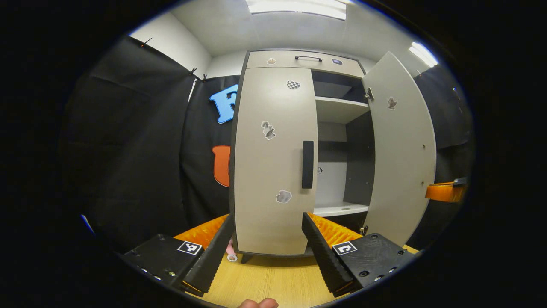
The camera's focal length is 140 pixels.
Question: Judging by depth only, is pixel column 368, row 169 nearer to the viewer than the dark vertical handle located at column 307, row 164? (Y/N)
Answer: N

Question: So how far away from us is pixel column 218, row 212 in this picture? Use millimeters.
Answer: About 846 mm.

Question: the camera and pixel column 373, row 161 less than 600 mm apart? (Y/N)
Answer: Y

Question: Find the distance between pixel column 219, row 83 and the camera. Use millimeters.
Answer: 896 mm.

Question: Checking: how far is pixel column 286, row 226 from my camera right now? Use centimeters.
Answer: Around 36.8 cm.

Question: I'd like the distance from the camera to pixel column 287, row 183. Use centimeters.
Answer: Looks like 37.6 cm.

